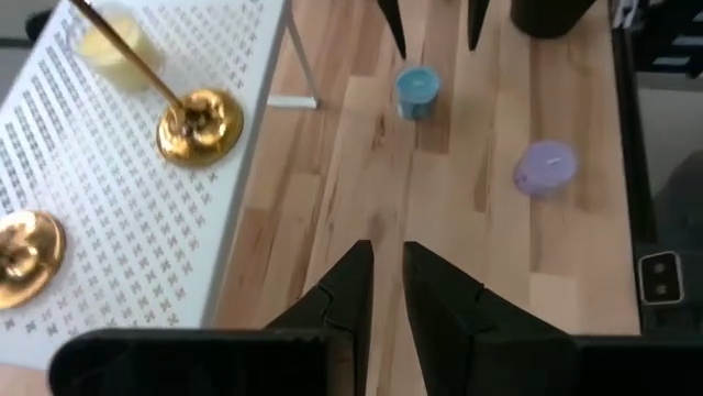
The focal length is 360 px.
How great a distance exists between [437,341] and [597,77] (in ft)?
1.558

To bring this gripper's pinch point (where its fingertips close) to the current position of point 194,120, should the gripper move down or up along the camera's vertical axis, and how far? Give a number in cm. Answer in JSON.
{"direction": "up", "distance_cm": 7.6}

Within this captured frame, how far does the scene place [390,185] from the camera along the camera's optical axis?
0.400 meters

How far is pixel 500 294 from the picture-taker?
0.345 metres

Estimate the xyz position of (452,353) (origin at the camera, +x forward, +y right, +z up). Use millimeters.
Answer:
(67, 18, -29)

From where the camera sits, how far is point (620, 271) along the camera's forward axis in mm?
340

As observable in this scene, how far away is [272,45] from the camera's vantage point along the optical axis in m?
0.289

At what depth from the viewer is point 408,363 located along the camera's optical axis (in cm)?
33.2

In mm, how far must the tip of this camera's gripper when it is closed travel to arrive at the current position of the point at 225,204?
164

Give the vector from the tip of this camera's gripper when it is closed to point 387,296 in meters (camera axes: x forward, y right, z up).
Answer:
(0.247, 0.023, -0.076)

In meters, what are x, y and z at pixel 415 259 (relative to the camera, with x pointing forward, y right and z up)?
(0.091, 0.016, -0.015)

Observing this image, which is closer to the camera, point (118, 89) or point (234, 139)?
point (234, 139)

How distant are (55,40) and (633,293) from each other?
22.94 inches

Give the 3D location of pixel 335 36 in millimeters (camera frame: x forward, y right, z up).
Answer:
(489, -26, 227)

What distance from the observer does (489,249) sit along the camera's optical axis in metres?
0.362

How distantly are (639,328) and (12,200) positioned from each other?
53.2 centimetres

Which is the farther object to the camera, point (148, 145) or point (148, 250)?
point (148, 145)

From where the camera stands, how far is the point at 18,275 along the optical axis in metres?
0.227

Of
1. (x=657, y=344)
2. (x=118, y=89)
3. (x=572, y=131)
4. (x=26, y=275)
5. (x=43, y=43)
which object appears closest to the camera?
(x=657, y=344)

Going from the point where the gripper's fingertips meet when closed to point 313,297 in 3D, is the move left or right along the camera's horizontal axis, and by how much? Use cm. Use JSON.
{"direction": "left", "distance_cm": 1.8}

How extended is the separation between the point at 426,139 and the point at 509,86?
0.124 m

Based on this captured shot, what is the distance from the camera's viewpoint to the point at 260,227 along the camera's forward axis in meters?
0.400

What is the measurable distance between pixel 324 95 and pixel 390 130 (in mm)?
101

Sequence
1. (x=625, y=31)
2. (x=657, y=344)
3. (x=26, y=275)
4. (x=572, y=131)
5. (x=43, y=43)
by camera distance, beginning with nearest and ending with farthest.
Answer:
1. (x=657, y=344)
2. (x=26, y=275)
3. (x=43, y=43)
4. (x=572, y=131)
5. (x=625, y=31)

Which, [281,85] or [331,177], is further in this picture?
[281,85]

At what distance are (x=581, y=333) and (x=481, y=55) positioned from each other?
0.337 m

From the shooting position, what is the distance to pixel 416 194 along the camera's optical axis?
15.44 inches
